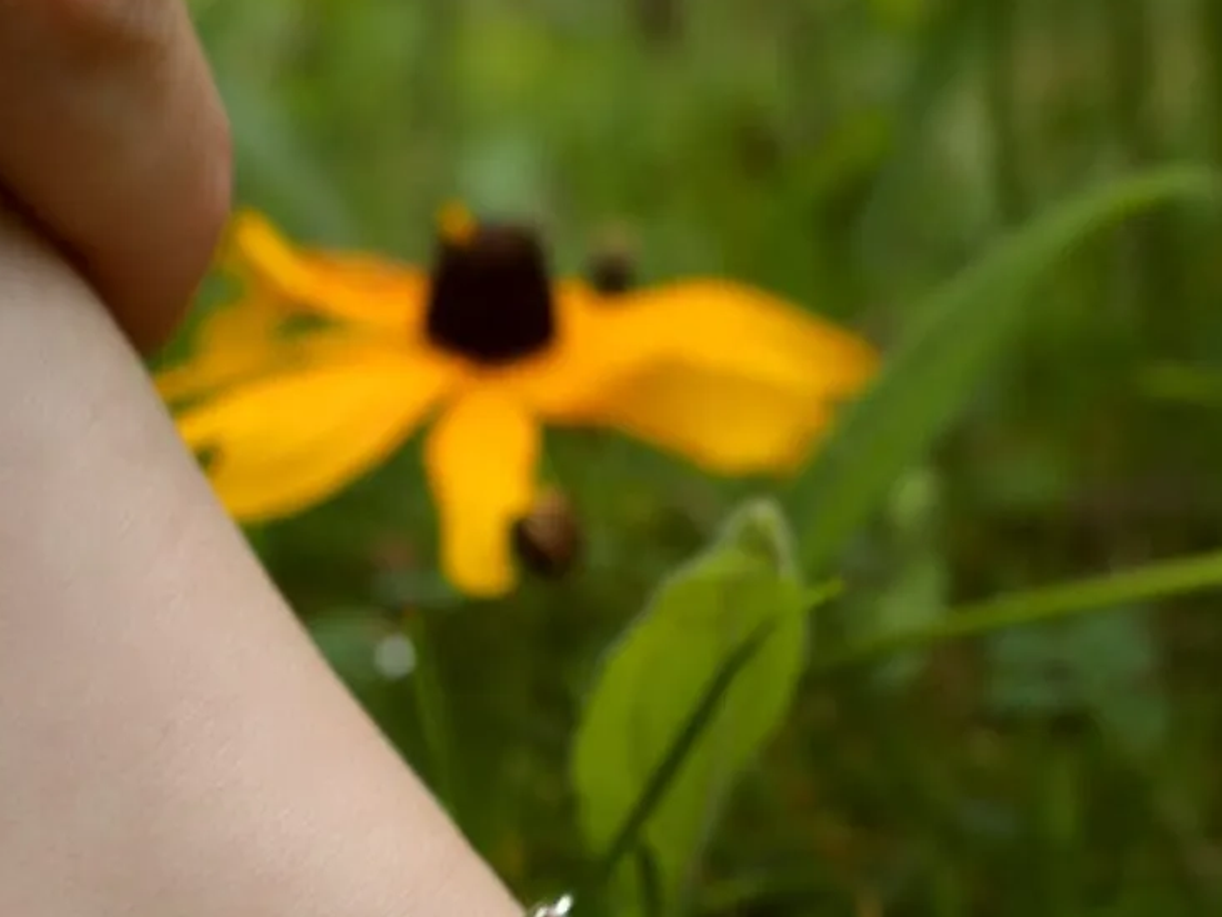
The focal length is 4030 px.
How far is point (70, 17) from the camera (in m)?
0.267
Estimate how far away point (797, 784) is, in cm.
35.4
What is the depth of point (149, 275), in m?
0.283
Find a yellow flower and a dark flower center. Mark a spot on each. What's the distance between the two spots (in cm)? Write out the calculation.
Yellow flower: pixel (489, 375), depth ≈ 33.1 cm
Dark flower center: pixel (492, 295), depth ≈ 33.1 cm
Gap across the image ≈ 0.7 cm
Depth gap = 33.1 - 33.1 = 0.0 cm
Straight-line distance = √(gap across the image² + depth gap²) = √(0.7² + 0.0²) = 0.7 cm
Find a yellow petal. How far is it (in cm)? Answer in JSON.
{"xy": [707, 372], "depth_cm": 33.5}
